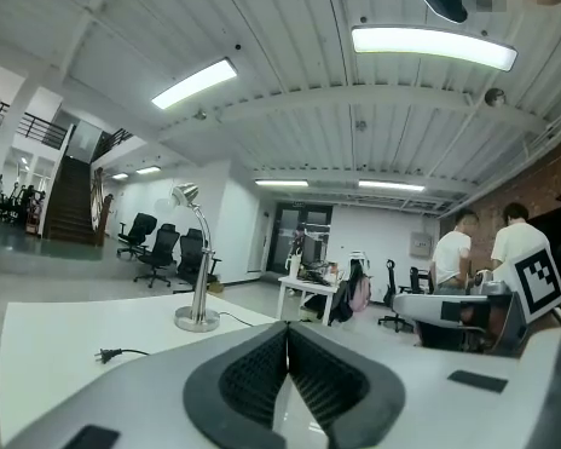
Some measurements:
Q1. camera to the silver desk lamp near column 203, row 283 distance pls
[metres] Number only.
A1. 0.54

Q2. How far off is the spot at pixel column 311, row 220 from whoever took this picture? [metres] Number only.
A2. 5.11

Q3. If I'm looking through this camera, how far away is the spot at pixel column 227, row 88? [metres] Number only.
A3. 1.99

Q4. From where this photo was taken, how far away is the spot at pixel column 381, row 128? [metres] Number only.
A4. 2.21

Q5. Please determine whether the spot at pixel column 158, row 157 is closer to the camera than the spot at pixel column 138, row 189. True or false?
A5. True

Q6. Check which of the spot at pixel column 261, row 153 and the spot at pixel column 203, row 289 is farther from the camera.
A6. spot at pixel column 261, row 153

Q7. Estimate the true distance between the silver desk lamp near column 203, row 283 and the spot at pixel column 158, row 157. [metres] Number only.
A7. 4.88

